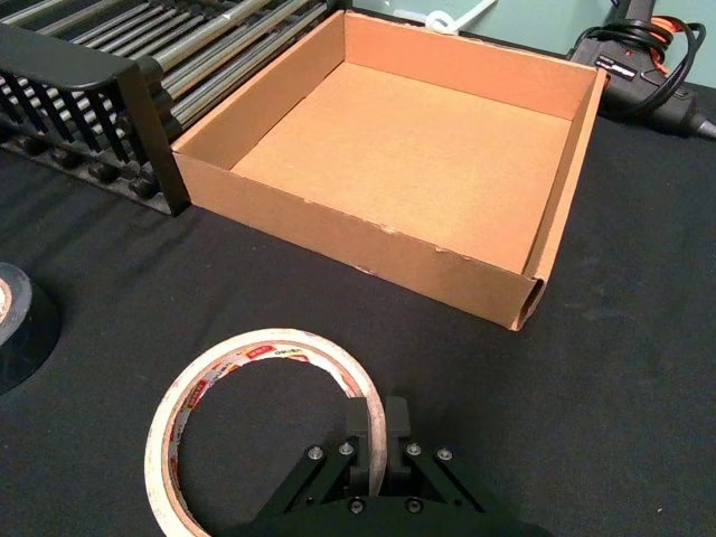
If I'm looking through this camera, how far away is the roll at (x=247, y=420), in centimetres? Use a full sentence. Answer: Measured from the camera, the roll at (x=247, y=420) is 18.3 centimetres away.
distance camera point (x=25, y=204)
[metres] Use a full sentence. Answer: In this image, the depth of point (x=25, y=204) is roughly 0.264 metres.
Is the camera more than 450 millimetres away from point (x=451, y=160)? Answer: nope
